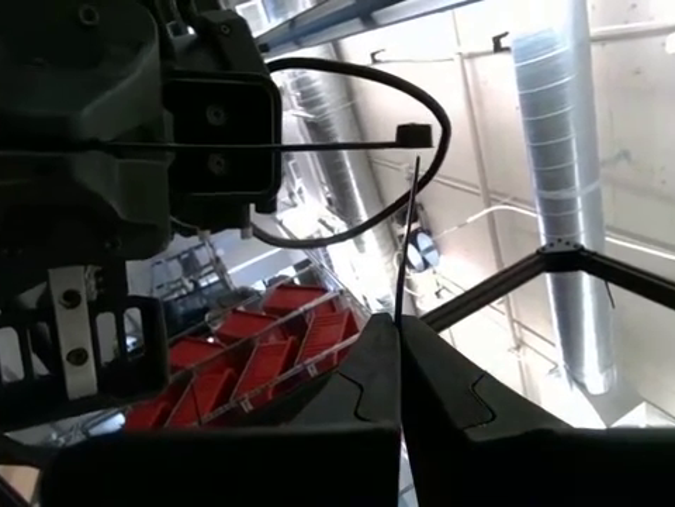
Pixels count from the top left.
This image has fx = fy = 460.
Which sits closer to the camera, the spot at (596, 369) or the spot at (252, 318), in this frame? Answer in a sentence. In the comparison between the spot at (596, 369) and the spot at (252, 318), the closer to the camera is the spot at (596, 369).
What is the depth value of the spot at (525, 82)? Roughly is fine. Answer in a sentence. The image puts the spot at (525, 82) at a depth of 183 centimetres.
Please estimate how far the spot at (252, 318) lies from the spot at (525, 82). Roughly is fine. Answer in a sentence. The 3D distance between the spot at (252, 318) and the spot at (525, 82) comes to 193 centimetres.
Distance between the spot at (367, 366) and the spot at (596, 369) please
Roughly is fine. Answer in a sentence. The 3D distance between the spot at (367, 366) and the spot at (596, 369) comes to 274 centimetres.
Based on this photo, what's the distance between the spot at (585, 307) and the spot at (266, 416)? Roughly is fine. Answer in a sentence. The 3D distance between the spot at (585, 307) and the spot at (266, 416) comes to 198 centimetres.
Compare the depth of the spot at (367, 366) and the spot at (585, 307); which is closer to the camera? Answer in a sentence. Of the spot at (367, 366) and the spot at (585, 307), the camera is closer to the spot at (367, 366).
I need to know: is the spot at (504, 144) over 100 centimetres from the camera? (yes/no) yes
